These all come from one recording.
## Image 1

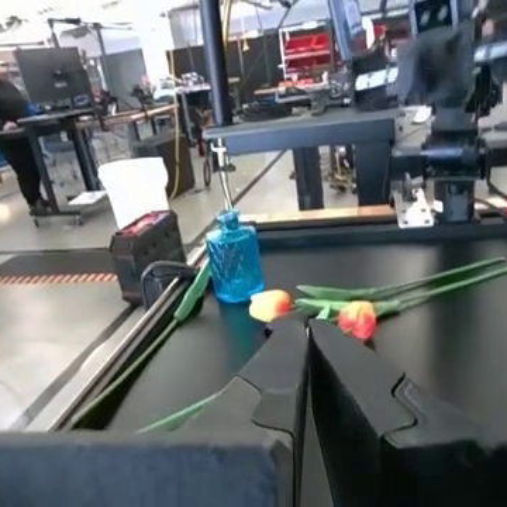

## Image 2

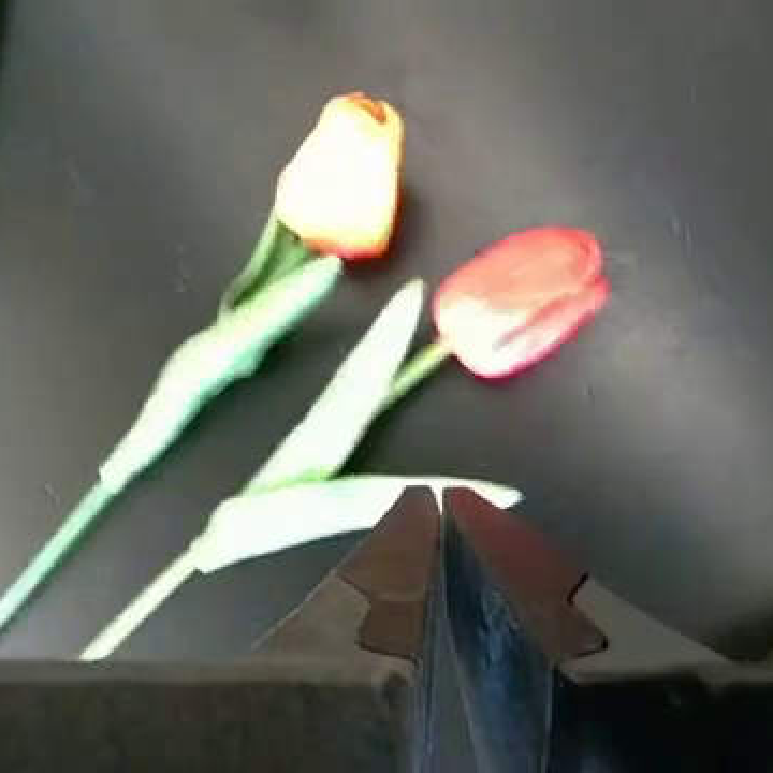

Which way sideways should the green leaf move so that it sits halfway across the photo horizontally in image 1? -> Left.
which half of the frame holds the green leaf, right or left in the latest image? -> Left.
